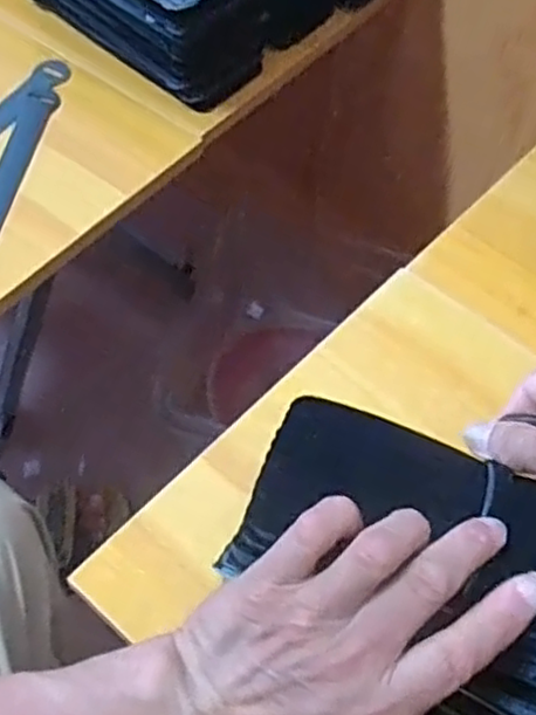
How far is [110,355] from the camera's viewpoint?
105.6cm

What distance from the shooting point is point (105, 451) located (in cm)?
106.9

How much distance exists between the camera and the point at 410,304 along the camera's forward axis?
0.518 meters

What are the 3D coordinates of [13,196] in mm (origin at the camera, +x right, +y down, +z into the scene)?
(-181, -115, 571)

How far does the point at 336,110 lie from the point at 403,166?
0.374 ft

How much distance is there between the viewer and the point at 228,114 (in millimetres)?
643

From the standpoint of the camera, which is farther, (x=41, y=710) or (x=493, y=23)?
(x=493, y=23)

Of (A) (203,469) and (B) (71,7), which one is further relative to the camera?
(B) (71,7)

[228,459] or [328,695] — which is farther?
[228,459]

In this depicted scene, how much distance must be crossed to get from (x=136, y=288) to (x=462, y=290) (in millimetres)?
591

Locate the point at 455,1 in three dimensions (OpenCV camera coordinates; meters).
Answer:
(0.175, -0.330, 0.741)

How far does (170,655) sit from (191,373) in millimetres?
769

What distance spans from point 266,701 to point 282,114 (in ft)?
2.681

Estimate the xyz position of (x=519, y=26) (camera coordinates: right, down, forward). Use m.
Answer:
(0.227, -0.299, 0.719)

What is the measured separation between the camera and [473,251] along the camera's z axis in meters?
0.558

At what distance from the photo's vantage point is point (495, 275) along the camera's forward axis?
1.808 ft

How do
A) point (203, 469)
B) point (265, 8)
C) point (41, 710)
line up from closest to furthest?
point (41, 710) → point (203, 469) → point (265, 8)

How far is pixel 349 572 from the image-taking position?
1.018 feet

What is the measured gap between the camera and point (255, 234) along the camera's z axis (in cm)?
106.7

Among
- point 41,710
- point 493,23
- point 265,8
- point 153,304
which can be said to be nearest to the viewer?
point 41,710

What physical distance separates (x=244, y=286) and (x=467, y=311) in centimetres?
59.9

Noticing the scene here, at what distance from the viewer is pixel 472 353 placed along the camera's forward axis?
501mm

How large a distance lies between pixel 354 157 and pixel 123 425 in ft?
1.532
